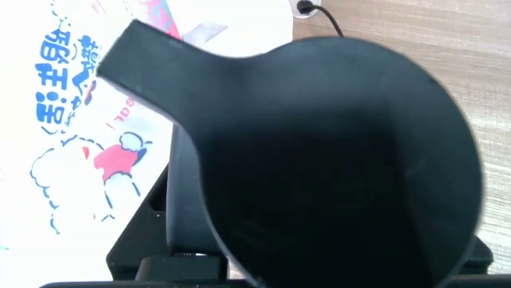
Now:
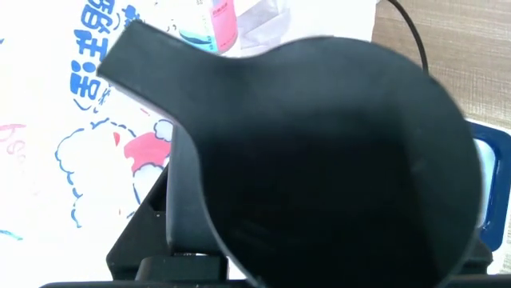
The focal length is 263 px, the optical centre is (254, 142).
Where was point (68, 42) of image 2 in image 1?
[31, 76]
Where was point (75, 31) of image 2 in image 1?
[36, 65]
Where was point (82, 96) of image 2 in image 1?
[49, 122]
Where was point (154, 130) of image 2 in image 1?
[120, 142]
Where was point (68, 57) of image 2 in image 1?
[32, 90]
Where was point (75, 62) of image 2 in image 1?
[39, 93]
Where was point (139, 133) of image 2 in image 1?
[106, 146]
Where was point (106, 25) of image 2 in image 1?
[64, 56]
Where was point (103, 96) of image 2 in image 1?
[68, 118]
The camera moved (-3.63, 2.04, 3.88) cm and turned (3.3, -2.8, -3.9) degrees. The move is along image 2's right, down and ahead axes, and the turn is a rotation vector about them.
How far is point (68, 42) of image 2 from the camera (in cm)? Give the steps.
In image 1: (31, 76)
Lens distortion: small
Corrected for the turn = (31, 76) rotated by (-3.3, 2.8, 3.9) degrees = (59, 80)
Shift in y = 80 - 42 = 38 px
Pixels from centre = 80 - 142 = -62 px
Depth = (focal length * move down - pixels from centre * move ahead) / shift = (263 * 2.04 - (-62) * 3.88) / 38 = (536.52 - (-240.56)) / 38 = 777.08 / 38 = 20.4 cm
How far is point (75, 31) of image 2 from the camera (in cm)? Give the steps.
In image 1: (36, 65)
Lens distortion: small
Corrected for the turn = (36, 65) rotated by (-3.3, 2.8, 3.9) degrees = (65, 70)
Shift in y = 70 - 31 = 39 px
Pixels from centre = 70 - 142 = -72 px
Depth = (focal length * move down - pixels from centre * move ahead) / shift = (263 * 2.04 - (-72) * 3.88) / 39 = (536.52 - (-279.36)) / 39 = 815.88 / 39 = 20.9 cm
